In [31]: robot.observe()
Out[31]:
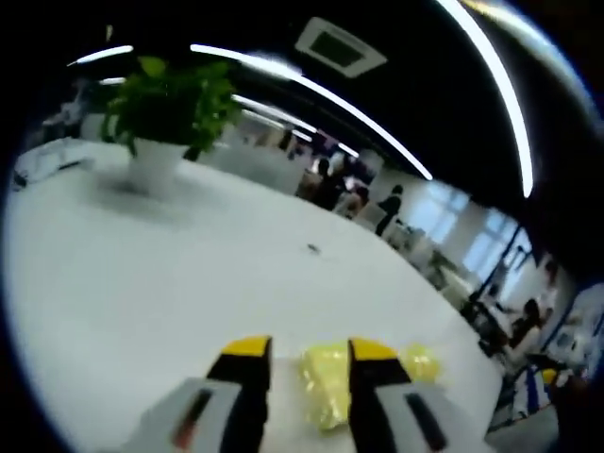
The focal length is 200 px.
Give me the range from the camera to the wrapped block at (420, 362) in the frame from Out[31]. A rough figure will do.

217 millimetres

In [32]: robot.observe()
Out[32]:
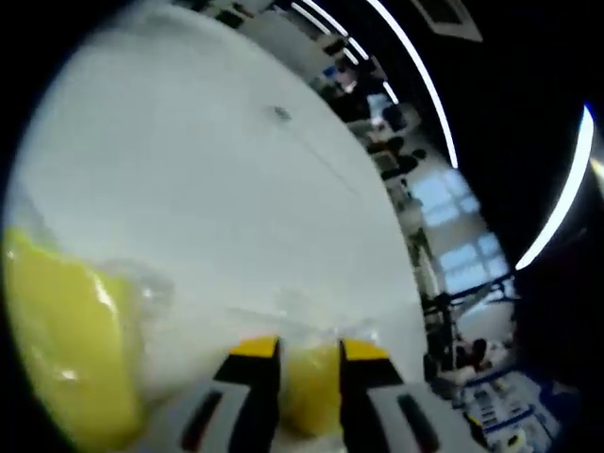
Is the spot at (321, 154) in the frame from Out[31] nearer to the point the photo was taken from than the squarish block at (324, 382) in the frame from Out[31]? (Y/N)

N

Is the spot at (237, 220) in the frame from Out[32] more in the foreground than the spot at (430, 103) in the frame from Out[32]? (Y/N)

Y

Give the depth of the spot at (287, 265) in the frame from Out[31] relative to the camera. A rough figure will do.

378 millimetres

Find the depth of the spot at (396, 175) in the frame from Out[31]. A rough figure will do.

5417 millimetres

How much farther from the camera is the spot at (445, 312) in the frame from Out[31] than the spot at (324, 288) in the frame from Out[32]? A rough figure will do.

385 millimetres

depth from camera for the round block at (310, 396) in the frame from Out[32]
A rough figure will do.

121 millimetres

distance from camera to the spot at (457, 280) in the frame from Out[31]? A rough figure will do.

1631 millimetres

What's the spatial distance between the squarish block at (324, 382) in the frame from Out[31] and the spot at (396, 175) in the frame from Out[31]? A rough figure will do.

6354 millimetres

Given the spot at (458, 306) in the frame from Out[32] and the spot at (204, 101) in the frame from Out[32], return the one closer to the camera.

the spot at (204, 101) in the frame from Out[32]

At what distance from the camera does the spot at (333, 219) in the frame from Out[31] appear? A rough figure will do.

993 millimetres

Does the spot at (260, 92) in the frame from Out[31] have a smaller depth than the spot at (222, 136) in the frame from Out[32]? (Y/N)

N

